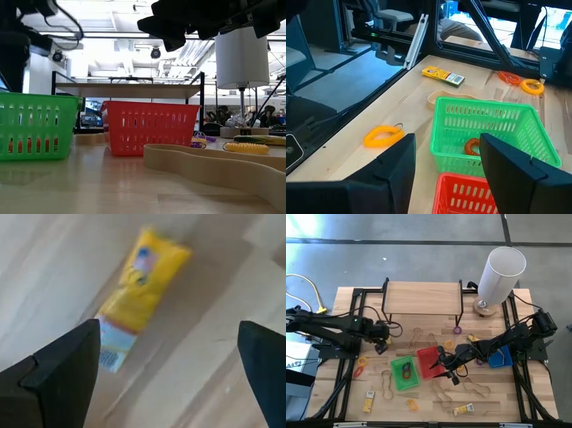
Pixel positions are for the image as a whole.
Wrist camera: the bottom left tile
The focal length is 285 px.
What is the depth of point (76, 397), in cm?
8.2
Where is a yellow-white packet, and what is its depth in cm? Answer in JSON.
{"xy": [139, 294], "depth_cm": 17.3}
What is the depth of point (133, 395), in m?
0.205
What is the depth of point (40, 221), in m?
0.193
